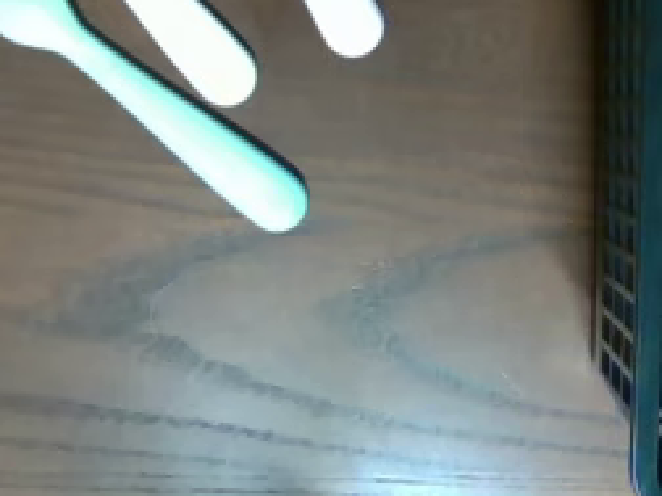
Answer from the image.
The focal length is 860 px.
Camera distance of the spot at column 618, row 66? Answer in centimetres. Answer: Around 27.2 centimetres.
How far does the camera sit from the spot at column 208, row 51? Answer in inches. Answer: Around 11.9 inches.
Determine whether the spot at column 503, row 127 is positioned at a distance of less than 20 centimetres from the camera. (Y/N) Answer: N.
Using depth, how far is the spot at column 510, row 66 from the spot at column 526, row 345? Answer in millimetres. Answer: Around 104 millimetres.
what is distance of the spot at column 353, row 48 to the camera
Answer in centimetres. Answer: Around 30.3 centimetres.
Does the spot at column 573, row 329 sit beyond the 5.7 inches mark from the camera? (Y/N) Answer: Y.
